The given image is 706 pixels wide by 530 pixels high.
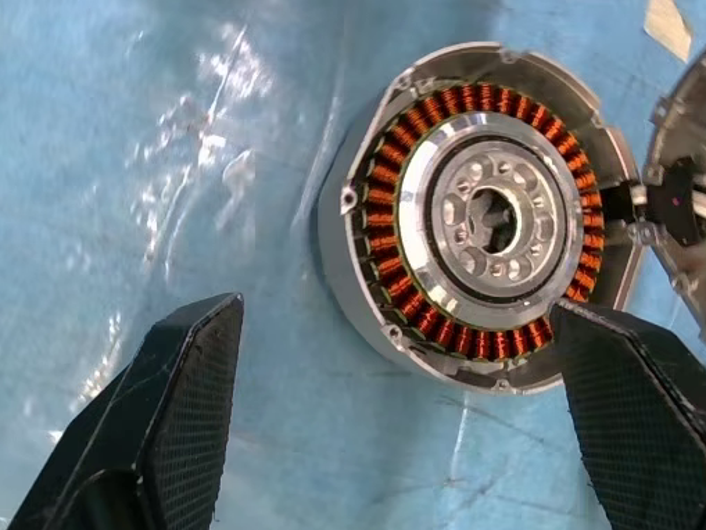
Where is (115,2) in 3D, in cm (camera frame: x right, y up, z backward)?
(-6.3, 7.0, -14.1)

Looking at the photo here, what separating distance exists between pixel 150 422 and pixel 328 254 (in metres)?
0.086

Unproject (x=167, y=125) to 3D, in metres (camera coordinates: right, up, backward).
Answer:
(-0.050, 0.037, -0.144)

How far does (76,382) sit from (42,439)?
0.015 m

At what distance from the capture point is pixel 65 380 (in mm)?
132

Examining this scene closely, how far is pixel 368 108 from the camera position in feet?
0.522

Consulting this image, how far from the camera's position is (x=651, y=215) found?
14.4 centimetres

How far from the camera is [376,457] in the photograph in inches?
6.26

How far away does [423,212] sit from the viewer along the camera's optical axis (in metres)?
0.142

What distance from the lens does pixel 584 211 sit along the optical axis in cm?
15.6

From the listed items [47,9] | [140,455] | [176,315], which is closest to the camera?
[140,455]

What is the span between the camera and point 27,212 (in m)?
0.131

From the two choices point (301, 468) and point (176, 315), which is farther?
point (301, 468)

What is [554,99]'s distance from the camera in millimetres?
160

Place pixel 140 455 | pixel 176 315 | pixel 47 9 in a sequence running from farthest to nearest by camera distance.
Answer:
1. pixel 47 9
2. pixel 176 315
3. pixel 140 455

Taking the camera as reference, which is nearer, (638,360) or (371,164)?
(638,360)

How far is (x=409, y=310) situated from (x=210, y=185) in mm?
63

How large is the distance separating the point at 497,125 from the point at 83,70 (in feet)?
0.361

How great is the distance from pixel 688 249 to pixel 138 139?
0.468 feet

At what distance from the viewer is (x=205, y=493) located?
0.265 ft

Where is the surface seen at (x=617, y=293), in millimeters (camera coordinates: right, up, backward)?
(75, -8, -158)

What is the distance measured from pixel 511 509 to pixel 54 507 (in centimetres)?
15.1

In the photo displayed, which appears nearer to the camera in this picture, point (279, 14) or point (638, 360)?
point (638, 360)
